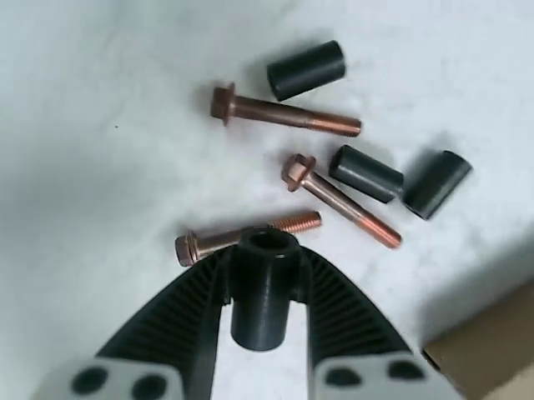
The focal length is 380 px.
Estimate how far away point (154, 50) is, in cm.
17.2
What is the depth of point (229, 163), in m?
0.185
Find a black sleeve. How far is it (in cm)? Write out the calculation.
Location: (264, 292)
Opposite edges: (267, 227), (267, 350)
Size in pixels = 350 - 227 = 123 px
Real size ≈ 4.3 cm
Distance from the camera = focal length × real size / size in pixels = 380 × 4.3 / 123 = 13.3 cm
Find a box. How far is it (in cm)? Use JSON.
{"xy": [488, 351], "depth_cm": 18.9}
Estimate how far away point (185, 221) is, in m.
0.189
